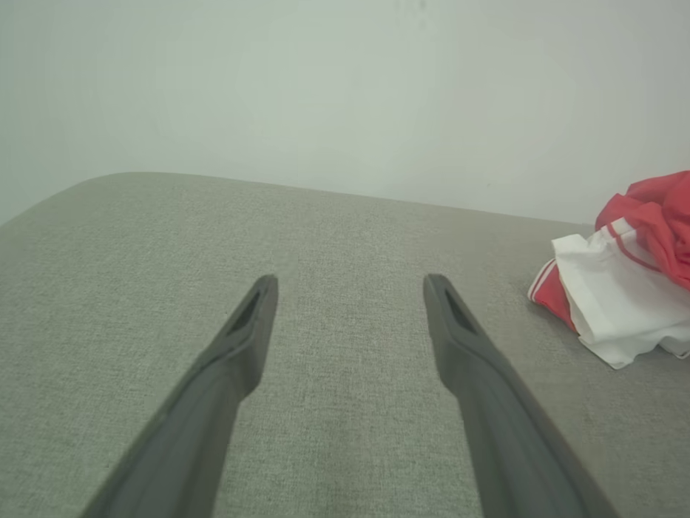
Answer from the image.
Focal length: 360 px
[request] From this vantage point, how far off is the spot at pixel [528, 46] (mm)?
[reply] 554 millimeters
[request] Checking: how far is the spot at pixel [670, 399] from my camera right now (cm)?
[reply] 23.1 centimeters
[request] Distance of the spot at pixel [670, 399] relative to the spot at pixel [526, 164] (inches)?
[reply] 19.4 inches
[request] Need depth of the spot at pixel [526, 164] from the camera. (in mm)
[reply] 637 millimeters
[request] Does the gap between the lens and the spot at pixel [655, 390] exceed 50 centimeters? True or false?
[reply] false
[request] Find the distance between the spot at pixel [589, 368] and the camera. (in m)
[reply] 0.245 meters
